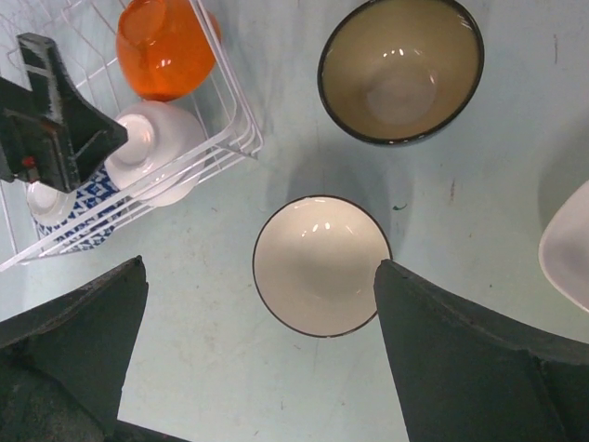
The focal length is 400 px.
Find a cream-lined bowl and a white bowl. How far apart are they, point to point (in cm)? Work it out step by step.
Cream-lined bowl: at (403, 51), depth ≈ 34.8 cm
White bowl: at (321, 247), depth ≈ 37.5 cm
Gap in the image plane ≈ 18.5 cm
Depth gap = 37.5 − 34.8 = 2.7 cm
Distance = √(gap in the image plane² + depth gap²) = √(18.5² + 2.7²) = 18.7 cm
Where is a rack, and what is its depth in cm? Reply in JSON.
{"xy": [75, 22], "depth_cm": 54.6}
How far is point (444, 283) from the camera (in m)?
0.341
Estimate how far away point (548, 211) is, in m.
0.319
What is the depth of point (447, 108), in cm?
30.4
